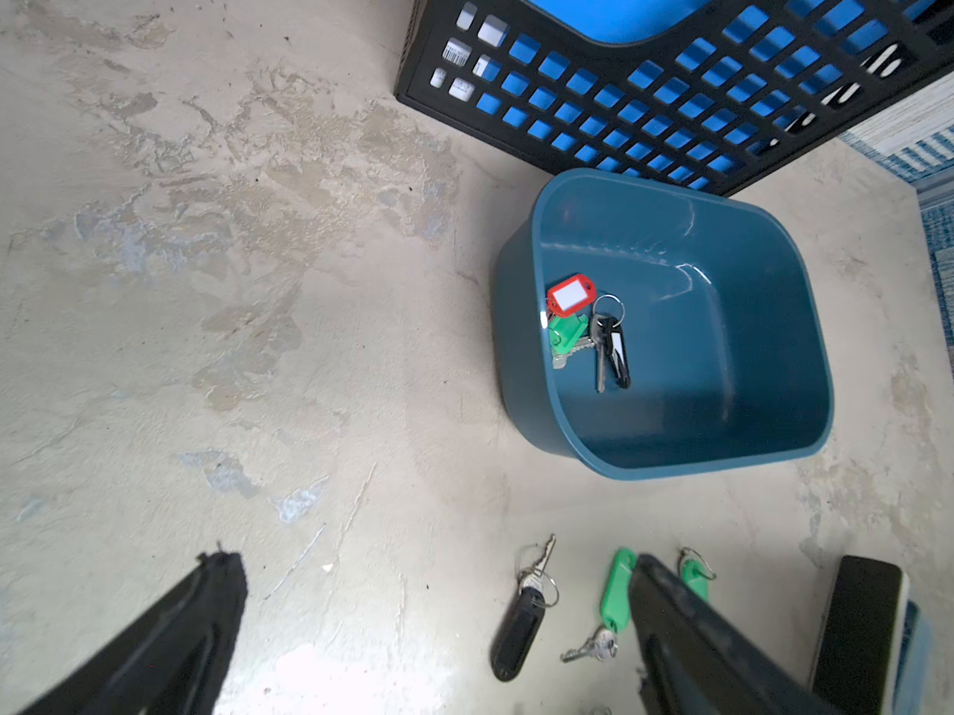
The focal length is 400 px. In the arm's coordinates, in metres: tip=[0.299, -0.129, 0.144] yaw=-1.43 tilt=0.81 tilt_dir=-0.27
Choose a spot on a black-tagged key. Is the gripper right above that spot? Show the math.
Black-tagged key: pixel (520, 628)
Spot straight below the gripper: (342, 511)
Offset right in the picture ≈ 0.104 m
Offset up in the picture ≈ -0.064 m
Picture right, in the arm's axes = (cos(yaw), sin(yaw)) = (cos(-1.43), sin(-1.43)) = (0.140, -0.990)
Picture up, in the arm's axes = (-sin(yaw), cos(yaw)) = (0.990, 0.140)
Move = offset right · picture right + offset up · picture up = 0.104 · (0.140, -0.990) + (-0.064) · (0.990, 0.140) = (-0.049, -0.112) m
Goal = tip + move = (0.299, -0.129) + (-0.049, -0.112) = (0.250, -0.241) m
Distance to move = √((-0.049)² + (-0.112)²) = 0.122 m
Lined up (within 0.02 m)? 0.122 ≥ 0.02, so no
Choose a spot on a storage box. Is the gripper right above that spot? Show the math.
Storage box: pixel (797, 260)
Spot straight below the gripper: (342, 511)
Offset right in the picture ≈ 0.310 m
Offset up in the picture ≈ 0.154 m
Picture right, in the arm's axes = (cos(yaw), sin(yaw)) = (cos(-1.43), sin(-1.43)) = (0.140, -0.990)
Picture up, in the arm's axes = (-sin(yaw), cos(yaw)) = (0.990, 0.140)
Move = offset right · picture right + offset up · picture up = 0.310 · (0.140, -0.990) + 0.154 · (0.990, 0.140) = (0.196, -0.285) m
Goal = tip + move = (0.299, -0.129) + (0.196, -0.285) = (0.495, -0.414) m
Distance to move = √(0.196² + (-0.285)²) = 0.346 m
Lined up (within 0.02 m)? 0.346 ≥ 0.02, so no
